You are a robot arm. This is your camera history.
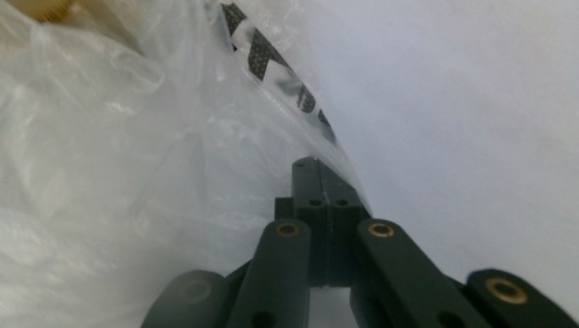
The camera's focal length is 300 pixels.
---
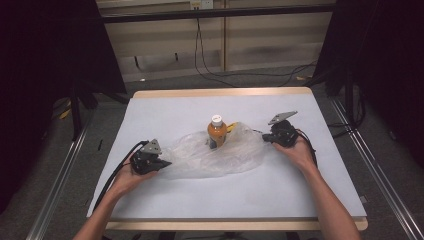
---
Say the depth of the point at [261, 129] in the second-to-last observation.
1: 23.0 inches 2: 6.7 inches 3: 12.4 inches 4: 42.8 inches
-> 2: 6.7 inches
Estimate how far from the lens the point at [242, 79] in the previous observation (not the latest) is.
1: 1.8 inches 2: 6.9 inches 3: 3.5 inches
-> 2: 6.9 inches
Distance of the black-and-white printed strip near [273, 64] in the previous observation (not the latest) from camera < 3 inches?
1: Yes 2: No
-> 2: No
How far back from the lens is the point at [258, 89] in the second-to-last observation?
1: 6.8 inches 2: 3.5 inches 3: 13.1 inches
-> 1: 6.8 inches
